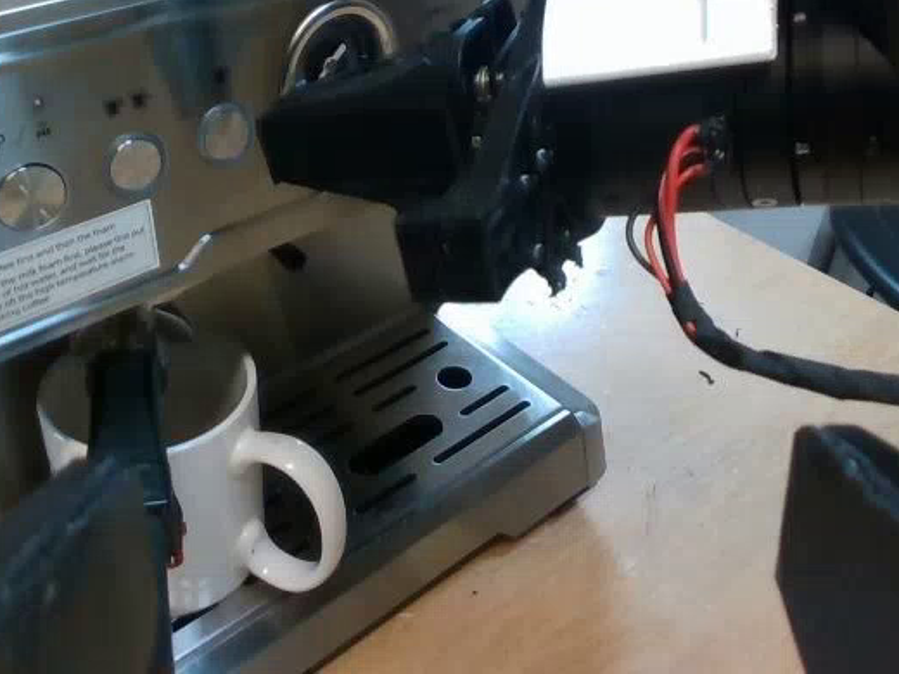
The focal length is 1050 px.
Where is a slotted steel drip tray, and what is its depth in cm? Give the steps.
Location: (452, 441)
Edges: (286, 381), (419, 589)
Size in pixels = sqrt((419 - 286)^2 + (589 - 381)^2) = 247 px
Actual size ≈ 12.6 cm
Distance from the camera = focal length * actual size / size in pixels = 1050 * 12.6 / 247 = 53.6 cm
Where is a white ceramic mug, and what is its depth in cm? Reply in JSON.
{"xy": [218, 450], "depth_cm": 38.3}
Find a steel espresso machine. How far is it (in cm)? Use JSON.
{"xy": [111, 4], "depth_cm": 26.7}
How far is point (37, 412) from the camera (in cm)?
42.3
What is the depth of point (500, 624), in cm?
49.7
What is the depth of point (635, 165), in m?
0.239
